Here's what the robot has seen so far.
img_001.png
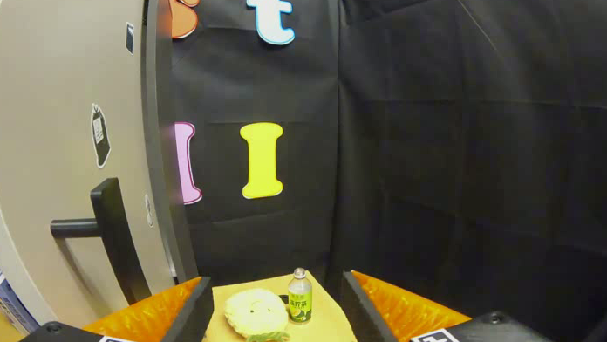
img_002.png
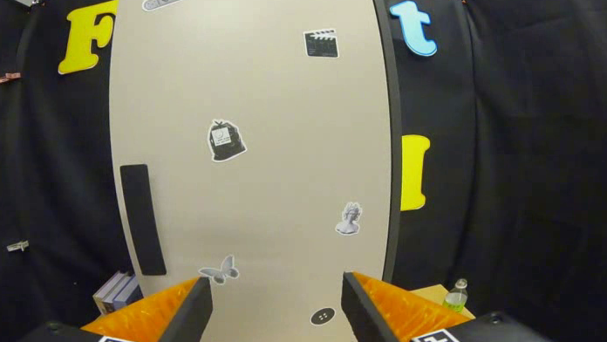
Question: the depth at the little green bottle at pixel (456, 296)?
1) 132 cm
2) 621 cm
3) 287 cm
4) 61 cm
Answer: 4

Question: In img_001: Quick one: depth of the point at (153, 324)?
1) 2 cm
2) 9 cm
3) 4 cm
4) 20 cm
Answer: 2

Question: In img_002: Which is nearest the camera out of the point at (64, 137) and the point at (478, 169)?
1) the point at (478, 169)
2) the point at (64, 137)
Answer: 2

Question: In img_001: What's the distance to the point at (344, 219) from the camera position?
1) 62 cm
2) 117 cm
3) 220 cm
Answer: 2

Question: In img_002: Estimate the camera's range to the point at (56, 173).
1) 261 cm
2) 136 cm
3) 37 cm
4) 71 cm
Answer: 4

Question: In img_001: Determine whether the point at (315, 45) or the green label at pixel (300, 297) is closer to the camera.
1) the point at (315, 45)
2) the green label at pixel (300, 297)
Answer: 2

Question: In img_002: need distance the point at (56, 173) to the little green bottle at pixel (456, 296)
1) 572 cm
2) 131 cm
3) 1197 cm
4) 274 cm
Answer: 2

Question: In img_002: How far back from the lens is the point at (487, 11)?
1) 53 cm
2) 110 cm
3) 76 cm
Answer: 3

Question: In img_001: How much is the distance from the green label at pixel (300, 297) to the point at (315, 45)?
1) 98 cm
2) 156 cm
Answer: 1

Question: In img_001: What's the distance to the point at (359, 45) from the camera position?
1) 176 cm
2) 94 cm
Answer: 2

